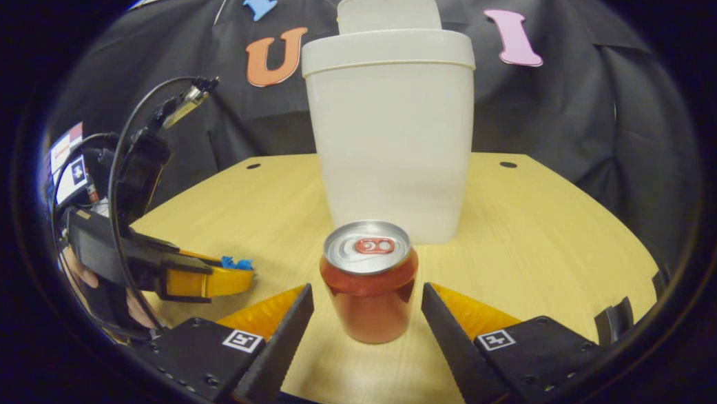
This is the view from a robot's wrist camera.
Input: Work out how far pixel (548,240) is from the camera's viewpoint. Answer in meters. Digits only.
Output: 0.232
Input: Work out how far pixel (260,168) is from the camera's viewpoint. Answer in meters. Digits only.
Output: 0.725
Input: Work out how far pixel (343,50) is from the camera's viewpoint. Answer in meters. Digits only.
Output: 0.180
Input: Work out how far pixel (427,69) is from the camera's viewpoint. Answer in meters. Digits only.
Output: 0.175
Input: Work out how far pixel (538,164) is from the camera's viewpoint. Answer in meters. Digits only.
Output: 0.511
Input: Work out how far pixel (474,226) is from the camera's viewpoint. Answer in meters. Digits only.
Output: 0.305
